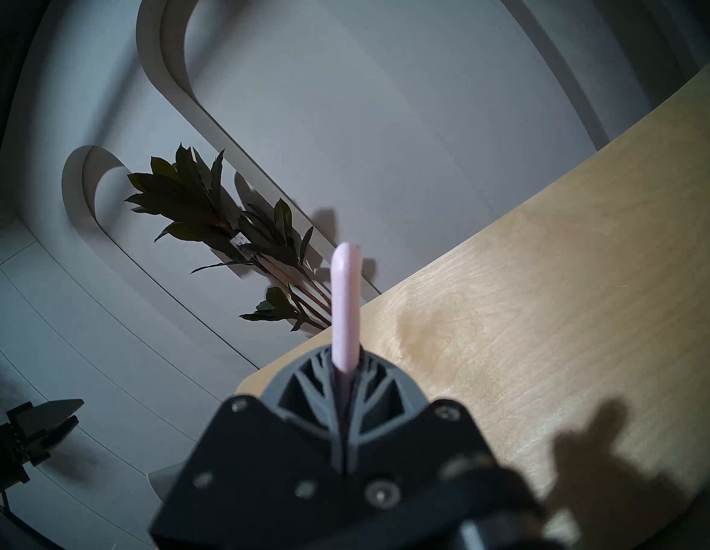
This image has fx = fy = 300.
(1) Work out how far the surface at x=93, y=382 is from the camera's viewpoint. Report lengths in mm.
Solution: 1686mm
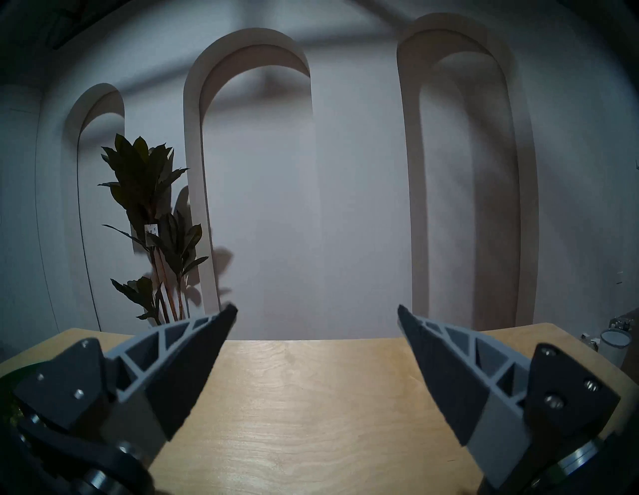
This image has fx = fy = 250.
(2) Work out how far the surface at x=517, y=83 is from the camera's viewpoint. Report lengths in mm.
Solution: 1198mm
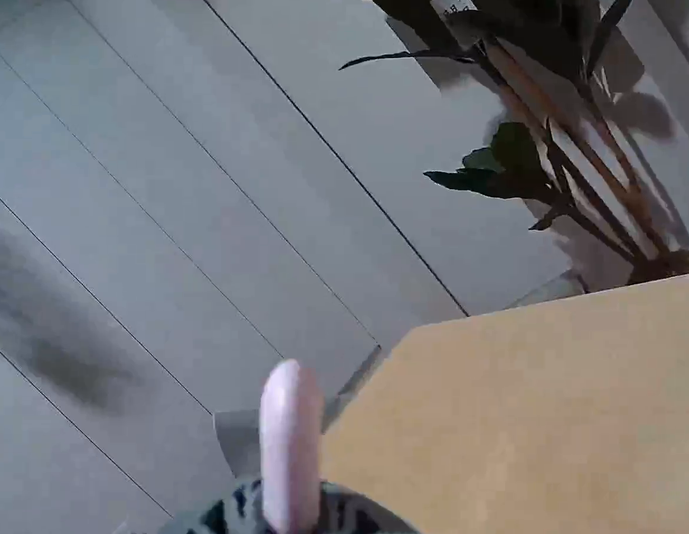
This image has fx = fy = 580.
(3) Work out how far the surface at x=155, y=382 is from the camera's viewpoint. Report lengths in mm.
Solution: 2204mm
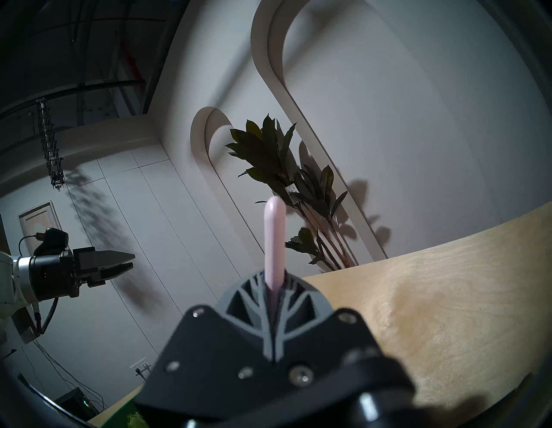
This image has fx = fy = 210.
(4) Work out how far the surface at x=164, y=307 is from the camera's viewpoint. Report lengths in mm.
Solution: 1976mm
